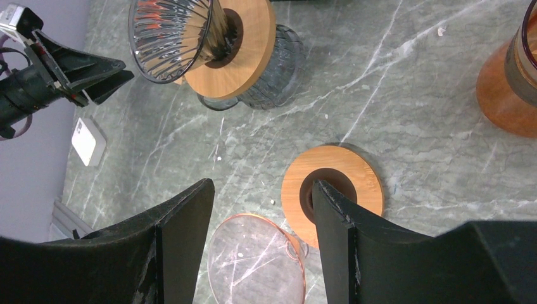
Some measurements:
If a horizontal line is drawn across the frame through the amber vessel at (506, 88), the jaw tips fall below it.
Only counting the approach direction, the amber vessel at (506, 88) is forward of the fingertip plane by 7.6 centimetres.
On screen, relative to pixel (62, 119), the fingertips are lower.
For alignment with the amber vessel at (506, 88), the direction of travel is right.
